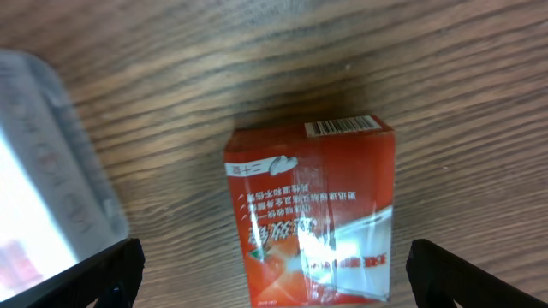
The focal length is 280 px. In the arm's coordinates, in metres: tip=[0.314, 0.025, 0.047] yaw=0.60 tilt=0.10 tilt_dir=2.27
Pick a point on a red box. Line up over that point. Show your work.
Red box: at (311, 169)
Spot straight below the gripper: (272, 213)
Error right in the image ~ 0.016 m
Error up in the image ~ 0.020 m
Image right, in the arm's axes = (cos(yaw), sin(yaw)) = (cos(0.60), sin(0.60)) = (0.825, 0.565)
Image up, in the arm's axes = (-sin(yaw), cos(yaw)) = (-0.565, 0.825)
Move = error right * image right + error up * image up = 0.016 * (0.825, 0.565) + 0.020 * (-0.565, 0.825) = (0.002, 0.026) m
Goal = tip + move = (0.314, 0.025) + (0.002, 0.026) = (0.316, 0.051) m
Distance to move = sqrt(0.002**2 + 0.026**2) = 0.026 m
Lined up already (within 0.02 m)? 0.026 >= 0.02, so no
